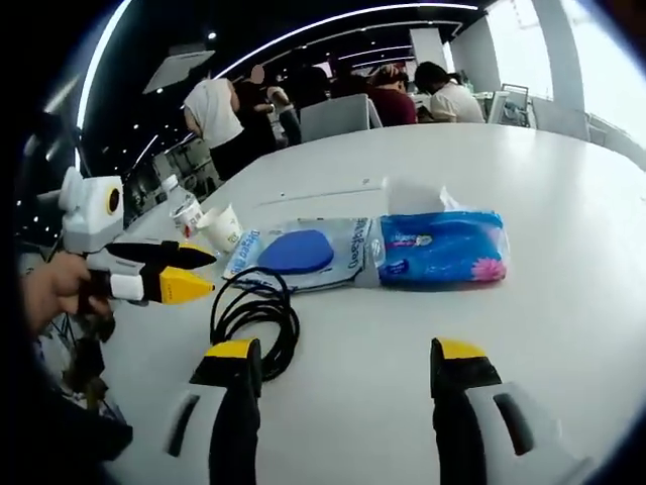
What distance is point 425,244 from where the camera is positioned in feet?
0.665

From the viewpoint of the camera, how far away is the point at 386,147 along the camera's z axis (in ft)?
1.962

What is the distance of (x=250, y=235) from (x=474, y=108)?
1.429 meters

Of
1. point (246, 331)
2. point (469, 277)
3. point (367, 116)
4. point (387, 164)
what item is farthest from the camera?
point (367, 116)

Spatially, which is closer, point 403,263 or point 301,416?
point 301,416

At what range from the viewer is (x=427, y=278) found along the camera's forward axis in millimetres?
193

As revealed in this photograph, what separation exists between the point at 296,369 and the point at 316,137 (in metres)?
1.121

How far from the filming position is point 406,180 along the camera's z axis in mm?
397

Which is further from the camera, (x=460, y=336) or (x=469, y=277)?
(x=469, y=277)

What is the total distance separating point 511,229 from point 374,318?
0.744 feet

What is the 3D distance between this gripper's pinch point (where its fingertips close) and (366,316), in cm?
7.8

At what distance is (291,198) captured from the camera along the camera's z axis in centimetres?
46.5

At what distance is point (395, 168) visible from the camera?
45.3 cm

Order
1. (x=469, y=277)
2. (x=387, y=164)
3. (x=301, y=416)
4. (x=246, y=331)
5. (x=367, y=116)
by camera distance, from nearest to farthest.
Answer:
(x=301, y=416) < (x=469, y=277) < (x=246, y=331) < (x=387, y=164) < (x=367, y=116)

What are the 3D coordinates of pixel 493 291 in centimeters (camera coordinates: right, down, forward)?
(15.9, 4.7, 17.7)

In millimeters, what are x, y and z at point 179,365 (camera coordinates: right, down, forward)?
(-218, 161, 194)

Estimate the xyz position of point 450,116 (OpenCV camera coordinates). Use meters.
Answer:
(0.680, -0.798, 1.004)

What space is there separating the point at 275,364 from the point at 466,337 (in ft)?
0.591

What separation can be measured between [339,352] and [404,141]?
64.3 centimetres

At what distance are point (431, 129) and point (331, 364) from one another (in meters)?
0.844

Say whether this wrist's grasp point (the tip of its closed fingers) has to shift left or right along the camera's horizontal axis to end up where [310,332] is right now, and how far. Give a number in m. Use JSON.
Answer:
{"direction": "left", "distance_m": 0.041}

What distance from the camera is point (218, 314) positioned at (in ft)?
0.825

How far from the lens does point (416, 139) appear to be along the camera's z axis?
0.603 meters

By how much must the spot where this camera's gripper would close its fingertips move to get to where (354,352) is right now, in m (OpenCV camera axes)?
(0.002, 0.041, 0.050)

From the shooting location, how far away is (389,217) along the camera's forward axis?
222mm

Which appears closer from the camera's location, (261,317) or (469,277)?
(469,277)

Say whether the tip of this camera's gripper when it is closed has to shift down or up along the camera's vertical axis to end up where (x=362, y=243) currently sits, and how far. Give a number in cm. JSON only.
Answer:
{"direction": "up", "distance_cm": 6.0}
